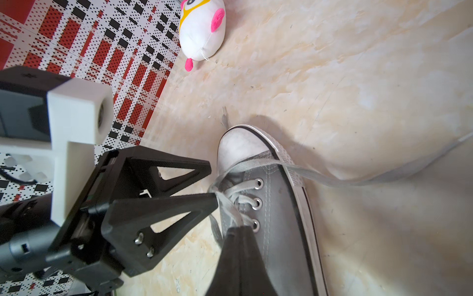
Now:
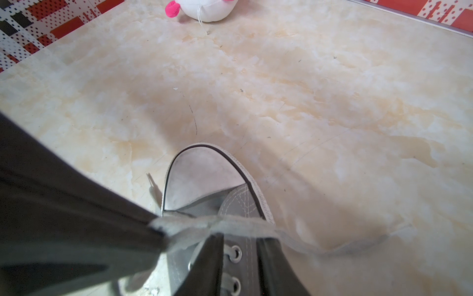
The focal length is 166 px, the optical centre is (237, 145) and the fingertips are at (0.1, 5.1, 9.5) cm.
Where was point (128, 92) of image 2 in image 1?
[185, 137]
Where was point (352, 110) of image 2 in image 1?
[361, 31]
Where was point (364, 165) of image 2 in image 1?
[394, 78]
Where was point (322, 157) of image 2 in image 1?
[342, 97]
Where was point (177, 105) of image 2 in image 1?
[213, 128]
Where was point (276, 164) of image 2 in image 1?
[299, 130]
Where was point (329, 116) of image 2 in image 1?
[337, 54]
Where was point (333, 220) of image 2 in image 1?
[375, 152]
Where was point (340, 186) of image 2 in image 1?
[371, 115]
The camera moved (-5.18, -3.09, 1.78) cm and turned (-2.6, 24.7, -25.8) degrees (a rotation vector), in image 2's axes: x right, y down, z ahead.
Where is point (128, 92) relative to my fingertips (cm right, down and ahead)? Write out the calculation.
Same point in image 1: (185, 137)
Lens distortion: small
With the camera's turn undone = (185, 137) rotated by (2.6, -24.7, 25.8) degrees = (104, 79)
Shift in x = 104 - 128 = -24 px
Pixels from centre = 104 - 237 = -133 px
Depth = (focal length * move right - pixels from centre * move ahead) / shift = (166 * (-5.18) - (-133) * 1.78) / (-24) = (-859.88 - (-236.74)) / (-24) = -623.14 / (-24) = 26.0 cm
Right of the camera ≈ -17.2 cm
Down from the camera ≈ -7.8 cm
From the fingertips = (right, down, depth) - fingertips = (-17.2, -7.8, 26.0) - (0.1, 5.1, 9.5) = (-17.3, -12.9, 16.5) cm
Is that point where the fingertips would close? no
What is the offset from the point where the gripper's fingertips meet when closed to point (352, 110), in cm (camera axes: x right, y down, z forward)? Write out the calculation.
Same point in image 1: (361, 31)
Lens distortion: small
With the camera's turn undone = (361, 31) rotated by (2.6, -24.7, 25.8) degrees = (304, 86)
Shift in x = 304 - 352 = -48 px
Pixels from centre = 304 - 237 = 67 px
Depth = (focal length * move right - pixels from centre * move ahead) / shift = (166 * (-5.18) - 67 * 1.78) / (-48) = (-859.88 - 119.26) / (-48) = -979.14 / (-48) = 20.4 cm
Right of the camera ≈ 14.2 cm
Down from the camera ≈ -4.0 cm
From the fingertips = (right, down, depth) - fingertips = (14.2, -4.0, 20.4) - (0.1, 5.1, 9.5) = (14.1, -9.1, 10.9) cm
Is that point where the fingertips would close? no
